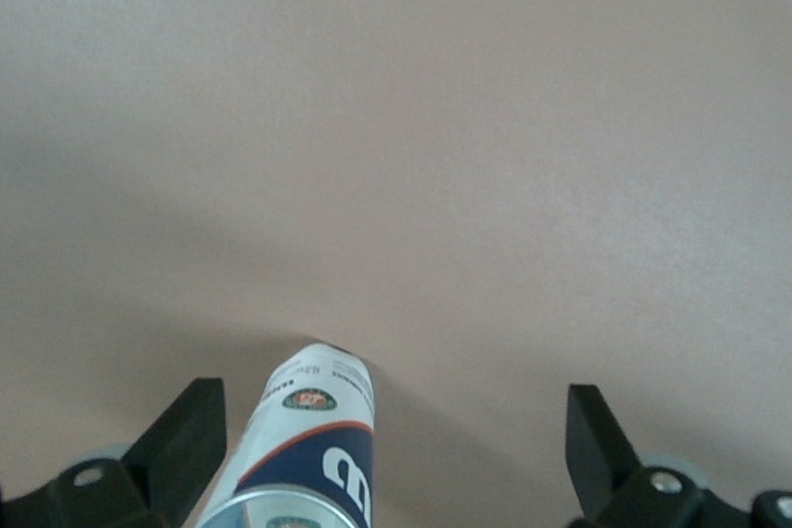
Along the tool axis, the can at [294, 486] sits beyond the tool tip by 2.1 in.
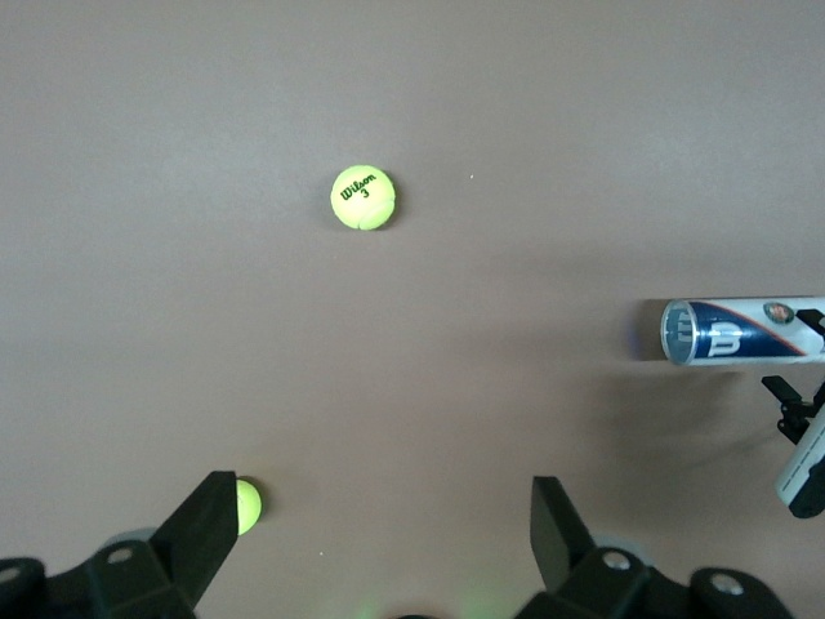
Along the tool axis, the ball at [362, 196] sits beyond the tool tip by 14.4 in.
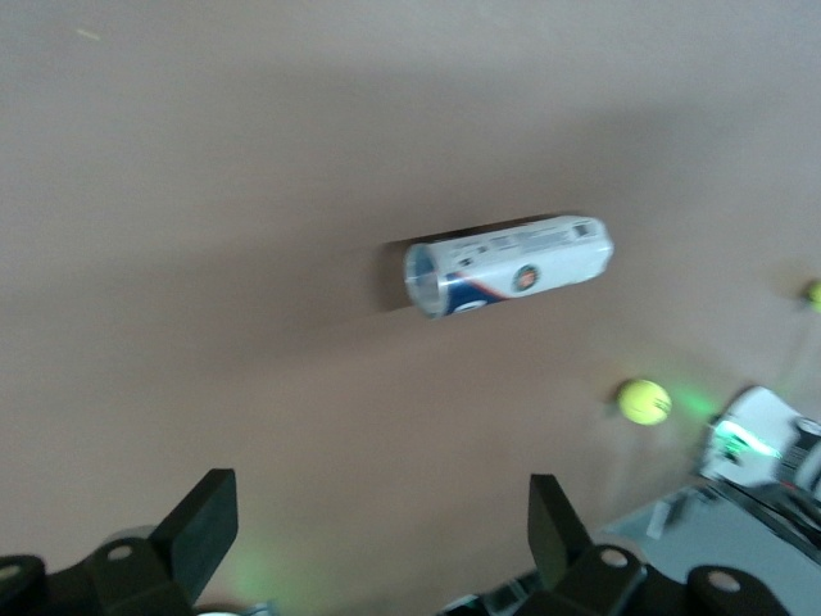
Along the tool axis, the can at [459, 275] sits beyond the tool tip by 11.7 in.
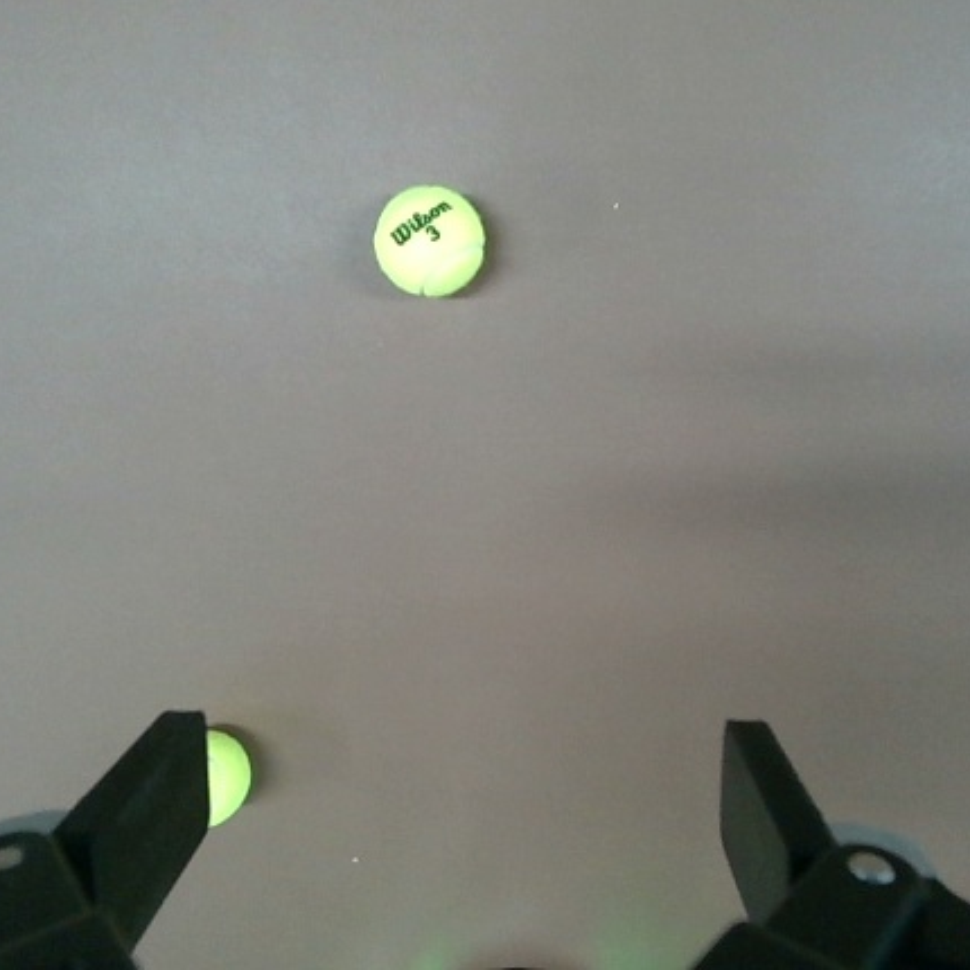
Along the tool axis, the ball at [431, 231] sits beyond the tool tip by 14.8 in.
